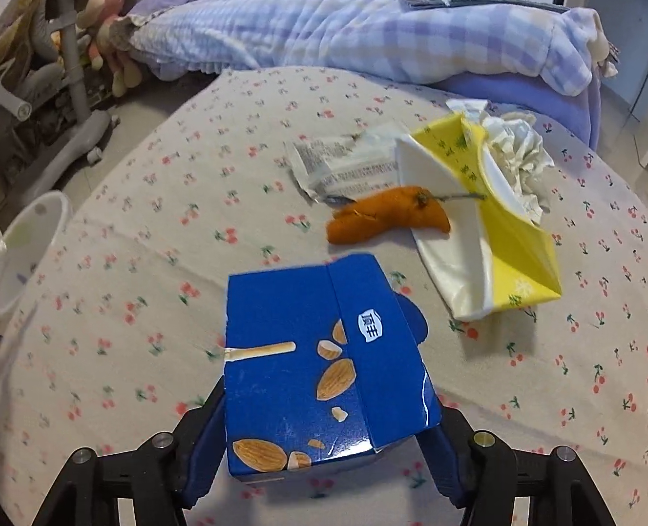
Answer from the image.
Input: Checking: how far is the open yellow tissue pack at x=492, y=233 from the blue almond-snack box at x=317, y=374 (inches)? Use a full sentence.
Output: Measured point to point, the open yellow tissue pack at x=492, y=233 and the blue almond-snack box at x=317, y=374 are 4 inches apart.
Input: Say whether the spot at x=128, y=385 is located less than 12 inches from the camera that shot this. Answer yes or no.
Output: Yes
Input: Give me the depth of the torn printed wrapper at x=346, y=167. Give it in inches. Use a full sentence.
Output: The torn printed wrapper at x=346, y=167 appears at a camera distance of 8 inches.
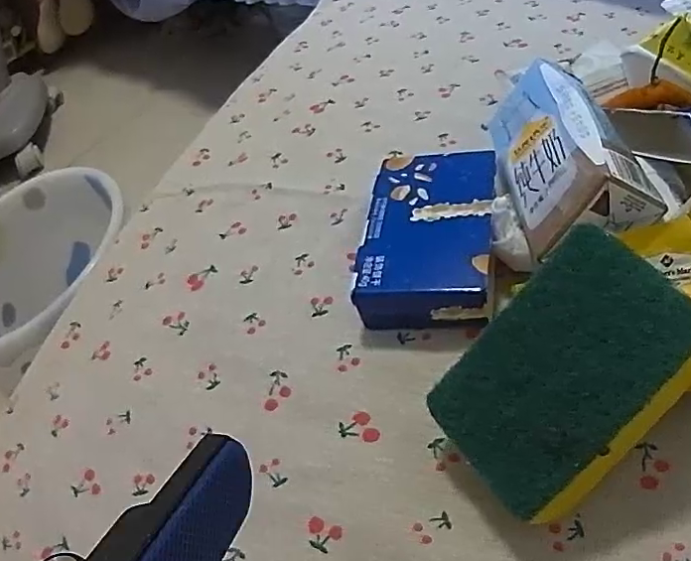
Input: Checking: how far is the pale blue milk carton at x=555, y=176 from the sponge at x=570, y=369 (inches)? Use a full sentence.
Output: Measured point to point, the pale blue milk carton at x=555, y=176 and the sponge at x=570, y=369 are 4 inches apart.
Input: Say whether the sponge at x=570, y=369 is located less than 3 inches from the camera that shot this. Answer yes or no.
Output: No
Input: Give me the depth of the dark blue cardboard box at x=423, y=240. Give it in inches. Use a full sentence.
Output: The dark blue cardboard box at x=423, y=240 appears at a camera distance of 10 inches.
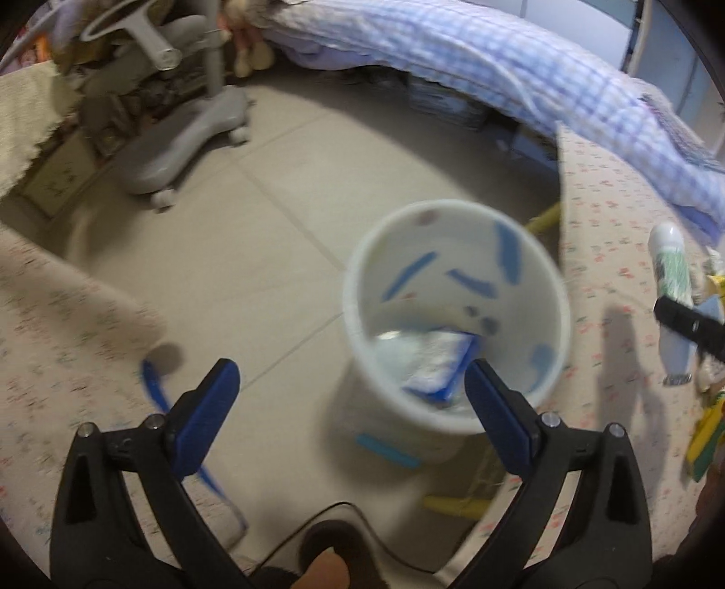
Input: Checking: how far is the white bin at x=453, y=317 from the tiled floor at x=272, y=190 (inches)? Use a full sentence.
Output: Measured point to point, the white bin at x=453, y=317 and the tiled floor at x=272, y=190 are 21 inches apart.
Input: Say whether the spot at x=531, y=293 is located less than 7 inches from the camera that shot this. Answer yes or no.
Output: No
Input: Give me the depth of the white bin at x=453, y=317. Give it in inches. Use a full sentence.
Output: The white bin at x=453, y=317 appears at a camera distance of 14 inches.
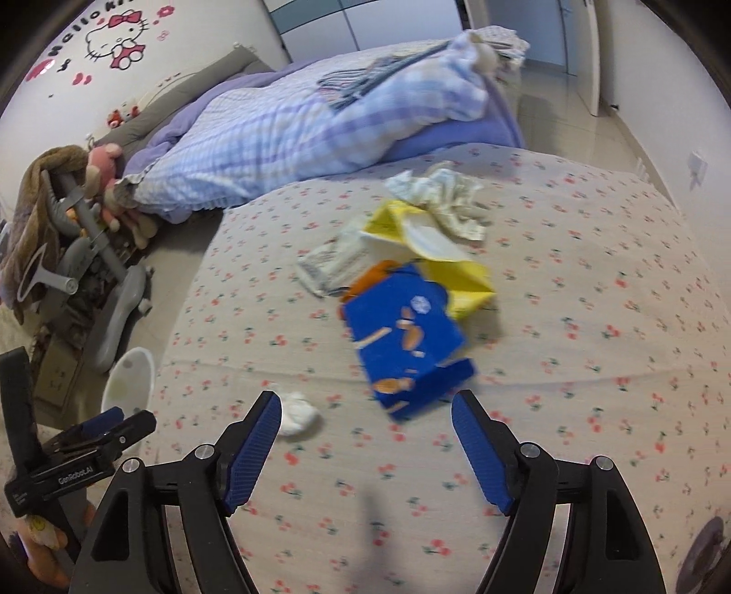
Input: Checking: how far is the checked purple duvet at x=320, y=119 from the yellow package at x=438, y=251 (inches)? Use a full sentence.
Output: Measured point to point, the checked purple duvet at x=320, y=119 and the yellow package at x=438, y=251 are 13 inches apart.
Input: Say whether the checked purple duvet at x=320, y=119 is located less than 6 inches from the camera that shot this. Answer yes or no.
Output: No
Input: Give me the depth of the crumpled white tissue at x=297, y=414. Give it in inches. Use a full sentence.
Output: The crumpled white tissue at x=297, y=414 appears at a camera distance of 8 inches.
